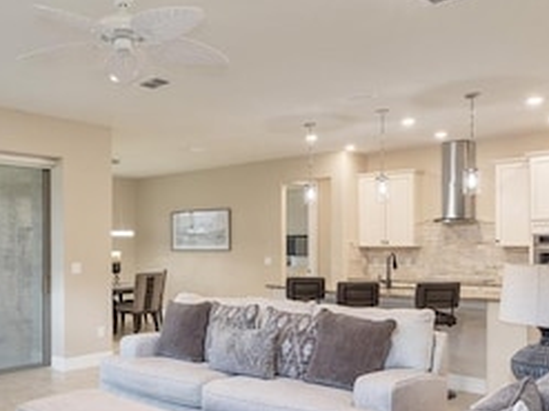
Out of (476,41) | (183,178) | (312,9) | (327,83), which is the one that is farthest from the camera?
(183,178)

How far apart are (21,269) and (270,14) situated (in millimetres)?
4038

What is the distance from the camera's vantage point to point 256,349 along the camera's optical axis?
3.76m

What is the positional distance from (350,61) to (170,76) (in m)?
1.44

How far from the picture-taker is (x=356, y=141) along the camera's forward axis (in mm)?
8070

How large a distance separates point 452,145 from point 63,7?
5.32 meters

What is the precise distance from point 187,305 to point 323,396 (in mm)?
1426

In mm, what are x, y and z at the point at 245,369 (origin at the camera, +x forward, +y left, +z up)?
(3751, 215, -1090)

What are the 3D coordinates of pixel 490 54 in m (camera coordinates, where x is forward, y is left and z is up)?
(4.59, -1.50, 1.07)

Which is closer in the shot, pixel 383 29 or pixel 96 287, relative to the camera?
pixel 383 29

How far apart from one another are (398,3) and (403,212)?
5129 millimetres

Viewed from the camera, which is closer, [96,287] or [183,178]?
[96,287]

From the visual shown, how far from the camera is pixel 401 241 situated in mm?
8455

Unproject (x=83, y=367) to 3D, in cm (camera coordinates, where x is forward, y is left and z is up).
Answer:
(602, 212, -179)

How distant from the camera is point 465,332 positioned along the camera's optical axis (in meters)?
5.49

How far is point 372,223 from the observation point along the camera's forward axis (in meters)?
8.71

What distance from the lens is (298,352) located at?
3719 millimetres

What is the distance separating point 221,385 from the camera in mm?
3518

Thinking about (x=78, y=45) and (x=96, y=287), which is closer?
(x=78, y=45)

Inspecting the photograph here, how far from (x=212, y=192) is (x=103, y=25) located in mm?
7520

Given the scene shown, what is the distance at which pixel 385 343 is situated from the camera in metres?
3.56

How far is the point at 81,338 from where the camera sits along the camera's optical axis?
610 cm

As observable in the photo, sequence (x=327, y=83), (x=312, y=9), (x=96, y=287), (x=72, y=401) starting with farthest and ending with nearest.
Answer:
(x=96, y=287)
(x=327, y=83)
(x=312, y=9)
(x=72, y=401)
